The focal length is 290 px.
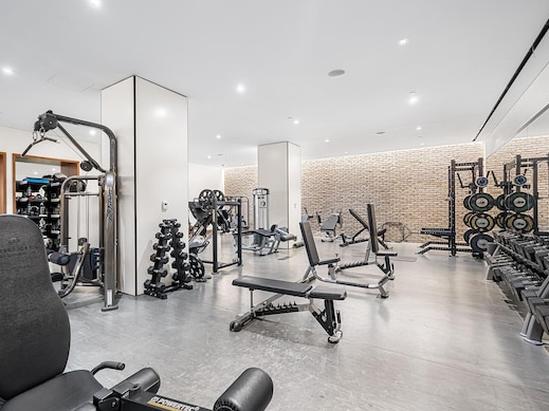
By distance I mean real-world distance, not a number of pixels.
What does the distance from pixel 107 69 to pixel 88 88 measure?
88 centimetres

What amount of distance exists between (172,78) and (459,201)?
9.66 metres

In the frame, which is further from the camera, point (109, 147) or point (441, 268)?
point (441, 268)

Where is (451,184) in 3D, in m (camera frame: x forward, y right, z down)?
(7.57, 4.47, -0.55)

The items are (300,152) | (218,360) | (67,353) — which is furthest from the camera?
(300,152)

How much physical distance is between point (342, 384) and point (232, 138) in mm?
7221

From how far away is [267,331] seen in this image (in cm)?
297

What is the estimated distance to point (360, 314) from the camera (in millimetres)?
3505

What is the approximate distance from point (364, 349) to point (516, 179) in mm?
5633

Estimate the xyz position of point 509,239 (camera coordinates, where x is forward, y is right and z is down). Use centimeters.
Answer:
(496, 384, 55)

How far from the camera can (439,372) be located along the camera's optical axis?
2.31 metres

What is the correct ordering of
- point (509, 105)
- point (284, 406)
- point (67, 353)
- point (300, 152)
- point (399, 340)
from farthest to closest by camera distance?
point (300, 152) > point (509, 105) > point (399, 340) > point (284, 406) > point (67, 353)

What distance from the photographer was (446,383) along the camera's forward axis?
2176 millimetres

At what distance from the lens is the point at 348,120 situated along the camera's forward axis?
6677 mm

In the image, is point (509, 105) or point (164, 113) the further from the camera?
point (509, 105)

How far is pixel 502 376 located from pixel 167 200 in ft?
14.1

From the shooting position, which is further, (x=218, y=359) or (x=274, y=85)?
(x=274, y=85)

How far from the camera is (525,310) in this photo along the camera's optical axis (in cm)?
368

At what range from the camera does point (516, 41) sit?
3.52 metres

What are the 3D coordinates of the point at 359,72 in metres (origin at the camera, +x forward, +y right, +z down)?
(4.24, 1.23, -1.96)

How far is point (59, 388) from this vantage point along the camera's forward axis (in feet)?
3.87

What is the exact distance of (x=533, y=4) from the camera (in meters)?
2.88

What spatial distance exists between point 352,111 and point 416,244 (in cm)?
592
